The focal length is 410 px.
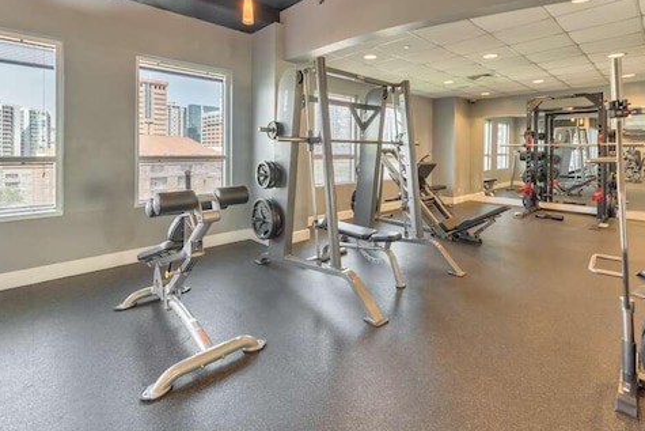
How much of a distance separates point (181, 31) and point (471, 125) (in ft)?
25.6

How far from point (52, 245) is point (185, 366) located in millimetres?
2722

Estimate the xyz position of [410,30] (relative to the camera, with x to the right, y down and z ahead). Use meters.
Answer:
(0.85, -1.76, 4.06)

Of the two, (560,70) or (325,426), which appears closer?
(325,426)

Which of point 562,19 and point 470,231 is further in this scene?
point 470,231

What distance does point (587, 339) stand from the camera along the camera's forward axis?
2718mm

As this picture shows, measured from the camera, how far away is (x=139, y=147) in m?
4.69

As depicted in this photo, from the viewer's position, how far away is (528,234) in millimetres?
6417

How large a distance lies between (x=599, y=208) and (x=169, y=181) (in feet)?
23.6

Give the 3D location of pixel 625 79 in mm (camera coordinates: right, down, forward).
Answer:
(5575, -2478, 7743)

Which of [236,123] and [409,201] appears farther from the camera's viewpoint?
[236,123]

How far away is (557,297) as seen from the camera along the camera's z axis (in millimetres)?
3579

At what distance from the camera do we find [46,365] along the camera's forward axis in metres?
2.38

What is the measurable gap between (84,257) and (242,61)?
10.4 feet

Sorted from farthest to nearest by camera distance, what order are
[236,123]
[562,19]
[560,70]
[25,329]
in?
[560,70], [236,123], [562,19], [25,329]

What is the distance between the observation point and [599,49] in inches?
215

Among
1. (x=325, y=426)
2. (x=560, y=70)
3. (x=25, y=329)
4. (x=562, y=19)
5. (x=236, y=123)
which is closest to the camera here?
(x=325, y=426)

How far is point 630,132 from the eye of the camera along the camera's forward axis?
1347cm

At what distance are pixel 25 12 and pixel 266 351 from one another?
3767mm

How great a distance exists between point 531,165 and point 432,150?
2346 millimetres

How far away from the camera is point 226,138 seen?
5.55 metres

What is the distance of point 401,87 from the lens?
14.6ft

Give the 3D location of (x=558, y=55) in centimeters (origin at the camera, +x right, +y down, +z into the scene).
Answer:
(323, -217, 576)
